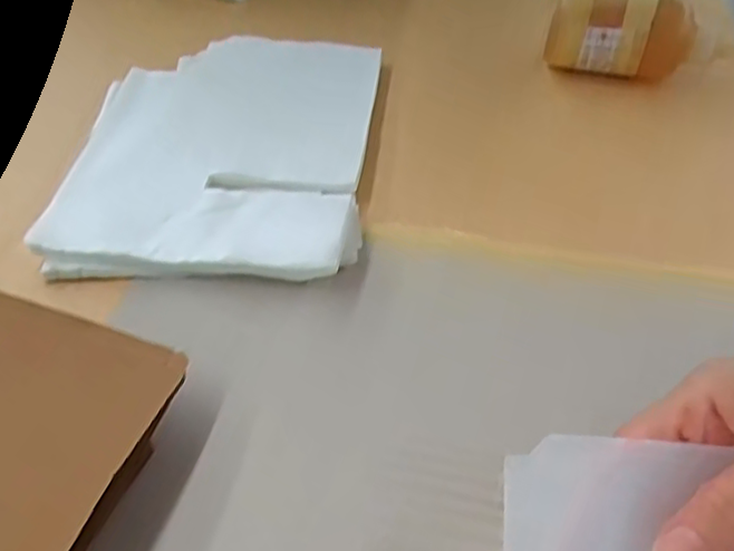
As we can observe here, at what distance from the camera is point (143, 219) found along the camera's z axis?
39.7 centimetres

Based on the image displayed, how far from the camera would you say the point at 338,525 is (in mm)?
292

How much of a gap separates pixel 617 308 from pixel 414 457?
0.143 m

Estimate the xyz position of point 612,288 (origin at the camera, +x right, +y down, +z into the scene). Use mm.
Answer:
(134, 7, 381)

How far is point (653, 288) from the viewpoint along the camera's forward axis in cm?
37.8

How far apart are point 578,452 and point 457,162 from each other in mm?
305

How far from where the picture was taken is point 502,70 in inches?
21.10

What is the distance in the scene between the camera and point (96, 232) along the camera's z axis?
387 millimetres

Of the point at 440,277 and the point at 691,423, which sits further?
the point at 440,277

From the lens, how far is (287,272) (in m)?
0.375

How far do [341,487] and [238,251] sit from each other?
14.8 centimetres

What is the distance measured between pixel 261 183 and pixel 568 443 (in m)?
0.250

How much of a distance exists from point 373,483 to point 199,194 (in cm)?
20.5

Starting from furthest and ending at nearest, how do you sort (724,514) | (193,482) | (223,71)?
(223,71) > (193,482) > (724,514)

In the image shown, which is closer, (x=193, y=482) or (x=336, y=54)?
(x=193, y=482)

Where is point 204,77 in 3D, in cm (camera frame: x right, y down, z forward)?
(-11.5, -14.0, 49.5)

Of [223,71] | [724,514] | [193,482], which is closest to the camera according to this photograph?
[724,514]

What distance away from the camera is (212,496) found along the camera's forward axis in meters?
0.300

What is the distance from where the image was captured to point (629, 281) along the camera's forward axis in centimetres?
38.3

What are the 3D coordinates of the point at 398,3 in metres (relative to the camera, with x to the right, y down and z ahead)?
(0.029, -0.245, 0.631)

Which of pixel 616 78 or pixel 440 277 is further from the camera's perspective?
pixel 616 78

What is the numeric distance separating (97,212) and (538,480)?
0.278 meters

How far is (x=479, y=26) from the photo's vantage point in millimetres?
555
